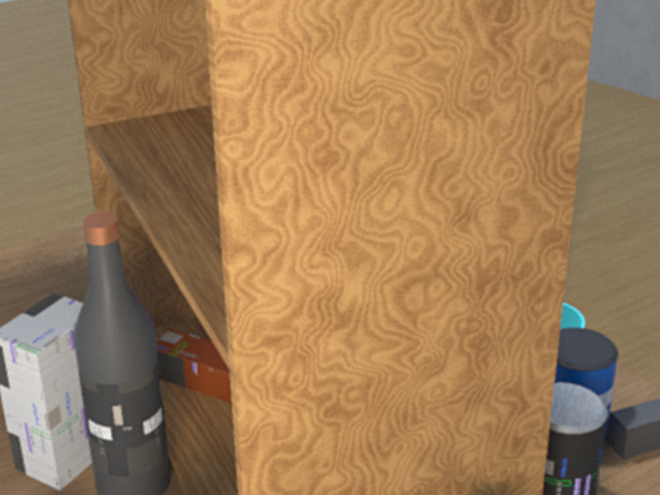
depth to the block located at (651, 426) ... 112.9 cm.
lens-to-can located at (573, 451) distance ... 101.9 cm.
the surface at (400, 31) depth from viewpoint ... 72.2 cm.
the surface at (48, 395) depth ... 104.3 cm.
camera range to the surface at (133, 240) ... 126.3 cm.
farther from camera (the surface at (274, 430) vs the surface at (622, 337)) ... The surface at (622, 337).
